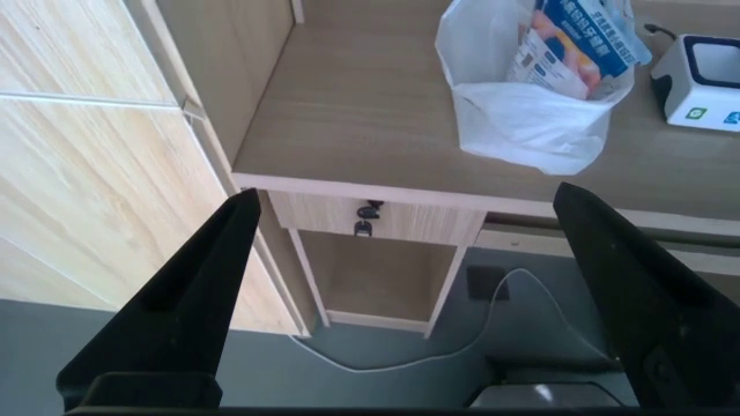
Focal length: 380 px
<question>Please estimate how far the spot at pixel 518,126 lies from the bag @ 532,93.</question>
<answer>3.5 centimetres.</answer>
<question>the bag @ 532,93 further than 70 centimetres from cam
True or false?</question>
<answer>False.</answer>
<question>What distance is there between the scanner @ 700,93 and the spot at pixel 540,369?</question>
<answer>73.1 centimetres.</answer>
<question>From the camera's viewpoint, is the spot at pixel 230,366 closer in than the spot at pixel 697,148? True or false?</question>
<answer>False.</answer>
